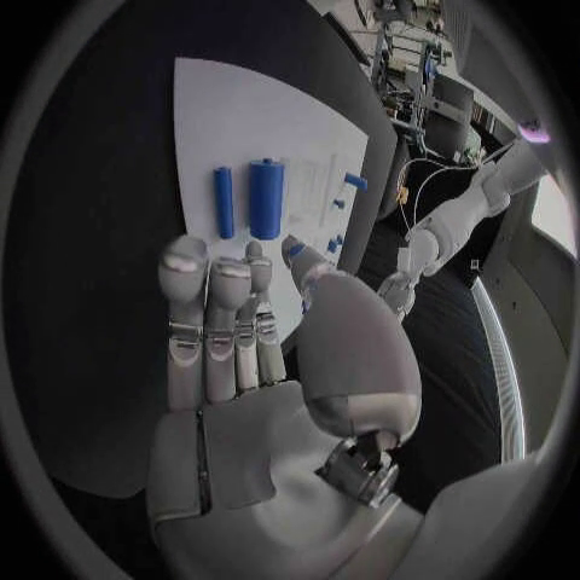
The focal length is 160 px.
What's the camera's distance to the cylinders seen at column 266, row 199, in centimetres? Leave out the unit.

13.3

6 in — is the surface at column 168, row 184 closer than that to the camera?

yes

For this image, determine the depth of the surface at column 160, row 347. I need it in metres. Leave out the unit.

0.146

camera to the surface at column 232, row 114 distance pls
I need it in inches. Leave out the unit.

3.9

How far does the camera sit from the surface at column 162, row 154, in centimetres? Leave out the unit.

8.2

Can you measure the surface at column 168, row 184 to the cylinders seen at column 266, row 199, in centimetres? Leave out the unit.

8.2

